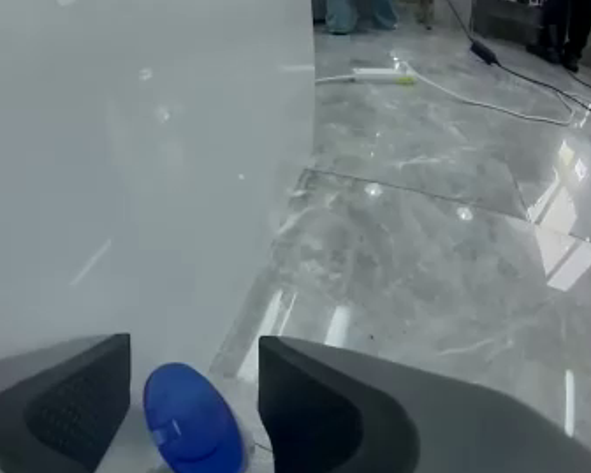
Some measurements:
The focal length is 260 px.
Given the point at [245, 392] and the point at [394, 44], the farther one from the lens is the point at [394, 44].
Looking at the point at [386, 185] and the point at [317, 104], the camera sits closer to the point at [386, 185].
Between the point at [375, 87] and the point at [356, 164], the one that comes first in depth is the point at [356, 164].
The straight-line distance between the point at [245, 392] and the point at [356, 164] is 415 mm.
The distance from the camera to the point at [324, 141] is 557 mm.
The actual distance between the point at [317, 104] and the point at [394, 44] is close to 956 mm.
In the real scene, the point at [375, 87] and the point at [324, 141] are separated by 374 mm, point to point.
